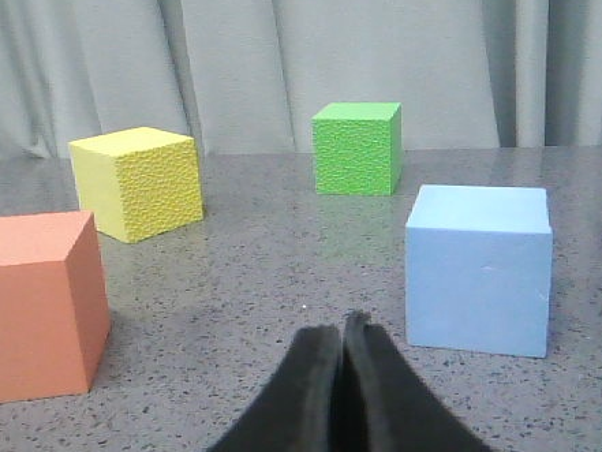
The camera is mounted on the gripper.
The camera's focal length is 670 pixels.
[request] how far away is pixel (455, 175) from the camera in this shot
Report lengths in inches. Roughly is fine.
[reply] Somewhere near 22 in.
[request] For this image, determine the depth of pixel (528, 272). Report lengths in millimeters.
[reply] Roughly 280 mm from the viewpoint.
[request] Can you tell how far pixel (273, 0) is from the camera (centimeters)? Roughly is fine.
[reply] It's 62 cm away.
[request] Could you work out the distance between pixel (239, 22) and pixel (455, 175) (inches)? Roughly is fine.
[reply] Best guess: 9 in.
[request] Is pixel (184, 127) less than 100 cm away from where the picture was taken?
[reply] yes
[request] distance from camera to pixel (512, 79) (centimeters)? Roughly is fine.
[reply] Roughly 63 cm from the viewpoint.
